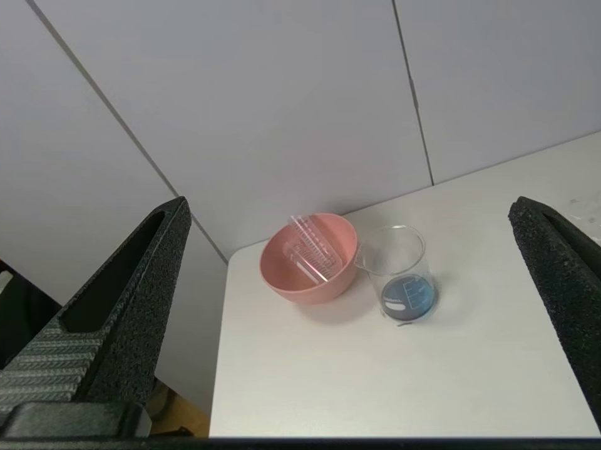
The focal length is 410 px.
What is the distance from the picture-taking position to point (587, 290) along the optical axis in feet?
0.267

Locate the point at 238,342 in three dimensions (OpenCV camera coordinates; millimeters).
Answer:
(-92, 177, 615)

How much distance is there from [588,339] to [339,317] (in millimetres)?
505

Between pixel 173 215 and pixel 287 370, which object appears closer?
pixel 173 215

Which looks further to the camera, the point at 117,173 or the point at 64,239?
the point at 64,239

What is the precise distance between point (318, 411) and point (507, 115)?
0.504 meters

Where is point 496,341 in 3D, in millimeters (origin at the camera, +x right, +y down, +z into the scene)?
(231, 137, 463)

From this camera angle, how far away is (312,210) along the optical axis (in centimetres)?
70.7

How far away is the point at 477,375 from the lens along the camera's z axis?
1.460ft

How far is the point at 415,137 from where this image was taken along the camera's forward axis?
0.620 meters

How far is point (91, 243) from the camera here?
2.440 ft

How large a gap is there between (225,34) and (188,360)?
83.0 cm

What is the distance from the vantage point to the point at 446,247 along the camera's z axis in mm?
586

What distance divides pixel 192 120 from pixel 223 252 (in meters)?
0.274

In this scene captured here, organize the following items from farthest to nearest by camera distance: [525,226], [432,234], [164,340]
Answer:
[164,340], [432,234], [525,226]

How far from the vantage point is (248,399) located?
539 mm

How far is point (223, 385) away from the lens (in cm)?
57.1

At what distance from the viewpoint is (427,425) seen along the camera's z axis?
1.410ft

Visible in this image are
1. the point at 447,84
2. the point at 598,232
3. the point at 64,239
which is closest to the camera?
the point at 598,232

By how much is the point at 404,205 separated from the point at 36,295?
1067mm

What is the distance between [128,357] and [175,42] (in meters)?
0.519

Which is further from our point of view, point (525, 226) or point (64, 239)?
point (64, 239)

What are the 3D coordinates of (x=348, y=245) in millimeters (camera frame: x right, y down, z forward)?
(72, 30, 601)
